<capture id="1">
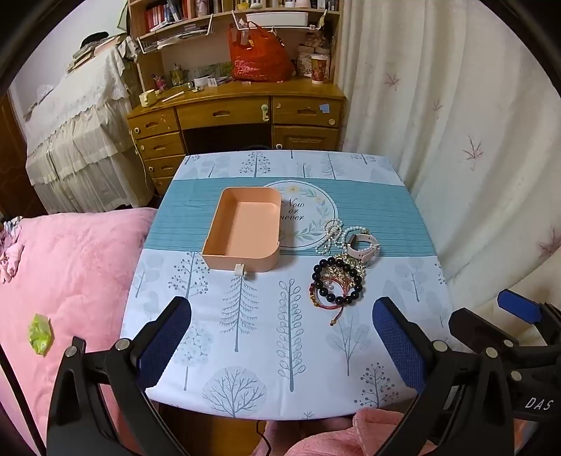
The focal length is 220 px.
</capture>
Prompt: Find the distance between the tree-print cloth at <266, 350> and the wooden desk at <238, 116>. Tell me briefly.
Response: Looks like 101.1cm.

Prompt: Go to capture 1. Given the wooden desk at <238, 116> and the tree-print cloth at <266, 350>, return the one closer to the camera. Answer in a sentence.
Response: It's the tree-print cloth.

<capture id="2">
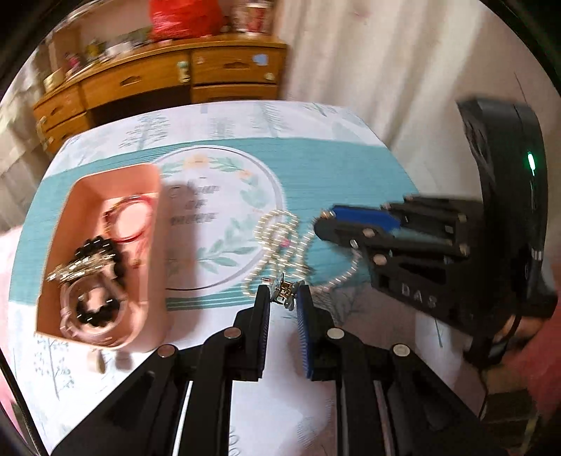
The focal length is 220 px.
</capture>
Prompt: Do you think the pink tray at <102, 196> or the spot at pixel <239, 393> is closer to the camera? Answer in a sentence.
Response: Pretty sure it's the spot at pixel <239, 393>.

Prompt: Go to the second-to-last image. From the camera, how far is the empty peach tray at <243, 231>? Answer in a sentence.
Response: The empty peach tray at <243, 231> sits about 43.9cm away.

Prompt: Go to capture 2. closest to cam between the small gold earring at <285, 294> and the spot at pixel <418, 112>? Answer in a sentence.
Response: The small gold earring at <285, 294> is closer.

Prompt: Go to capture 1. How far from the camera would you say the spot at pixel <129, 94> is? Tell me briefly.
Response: Maybe 86.3cm.

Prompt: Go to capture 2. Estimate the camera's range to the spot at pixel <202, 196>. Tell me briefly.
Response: 22.6cm.

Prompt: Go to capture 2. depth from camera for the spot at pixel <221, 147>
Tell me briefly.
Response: Roughly 27.2cm.

